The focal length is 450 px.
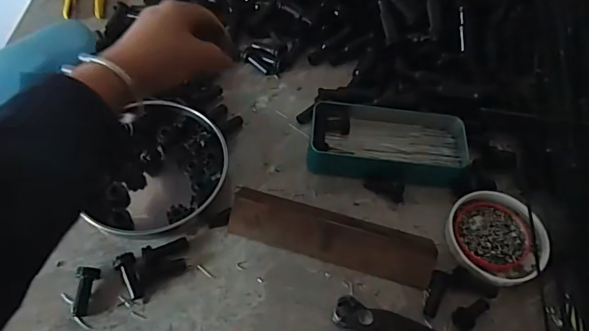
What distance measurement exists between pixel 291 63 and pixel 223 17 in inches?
4.04

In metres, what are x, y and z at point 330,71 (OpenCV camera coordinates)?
(0.043, -0.111, 0.534)

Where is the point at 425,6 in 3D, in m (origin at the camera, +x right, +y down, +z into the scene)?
(0.157, -0.190, 0.541)

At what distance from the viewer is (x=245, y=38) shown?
54.9 centimetres

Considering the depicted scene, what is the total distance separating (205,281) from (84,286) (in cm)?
9.6

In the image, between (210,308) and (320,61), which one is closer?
(210,308)

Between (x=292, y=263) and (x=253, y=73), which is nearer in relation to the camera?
(x=292, y=263)

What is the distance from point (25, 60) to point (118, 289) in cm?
27.6

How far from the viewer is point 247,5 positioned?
57.7 centimetres

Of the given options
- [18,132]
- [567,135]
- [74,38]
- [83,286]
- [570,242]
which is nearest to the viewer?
[18,132]

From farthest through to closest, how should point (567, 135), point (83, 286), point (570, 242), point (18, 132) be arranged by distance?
point (567, 135) > point (570, 242) > point (83, 286) > point (18, 132)

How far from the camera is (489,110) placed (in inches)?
18.93

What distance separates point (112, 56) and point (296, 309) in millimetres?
245

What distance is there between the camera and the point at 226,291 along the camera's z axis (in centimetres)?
38.2

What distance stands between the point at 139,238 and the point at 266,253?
0.369ft

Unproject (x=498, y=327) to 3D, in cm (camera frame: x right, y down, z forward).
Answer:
(17.0, 13.6, 37.9)

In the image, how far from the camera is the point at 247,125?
1.586 feet

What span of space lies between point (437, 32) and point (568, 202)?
0.757ft

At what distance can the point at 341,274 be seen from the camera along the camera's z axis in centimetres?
39.8

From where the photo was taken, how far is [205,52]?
1.314ft

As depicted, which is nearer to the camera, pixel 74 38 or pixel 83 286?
pixel 83 286

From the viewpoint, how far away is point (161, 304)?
0.372m

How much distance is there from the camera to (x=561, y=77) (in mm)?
492
